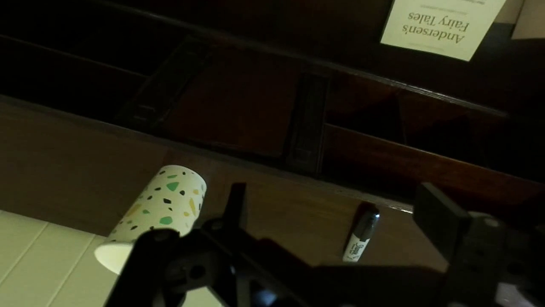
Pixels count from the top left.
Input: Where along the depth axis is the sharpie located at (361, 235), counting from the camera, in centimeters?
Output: Roughly 36.4 centimeters from the viewpoint.
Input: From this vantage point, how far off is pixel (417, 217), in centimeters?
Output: I'd estimate 15.7 centimeters.
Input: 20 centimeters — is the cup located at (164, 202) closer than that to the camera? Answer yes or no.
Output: no
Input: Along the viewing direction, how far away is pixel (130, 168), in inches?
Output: 15.0 inches, roughly.
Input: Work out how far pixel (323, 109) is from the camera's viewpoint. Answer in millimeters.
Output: 447 millimeters from the camera.
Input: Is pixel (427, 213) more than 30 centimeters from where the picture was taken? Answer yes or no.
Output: no
